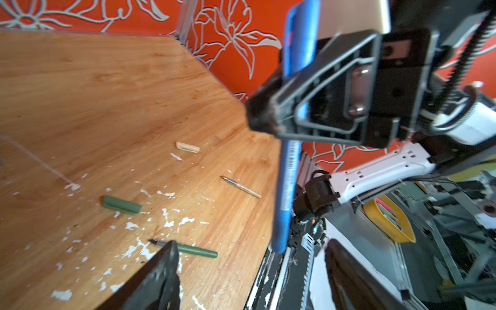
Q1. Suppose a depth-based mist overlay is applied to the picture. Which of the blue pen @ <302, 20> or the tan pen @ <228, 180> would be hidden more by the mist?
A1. the tan pen

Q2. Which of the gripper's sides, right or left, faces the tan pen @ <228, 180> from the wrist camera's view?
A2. left

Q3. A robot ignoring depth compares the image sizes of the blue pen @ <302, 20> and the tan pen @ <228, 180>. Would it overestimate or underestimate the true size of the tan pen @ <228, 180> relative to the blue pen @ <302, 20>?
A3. underestimate

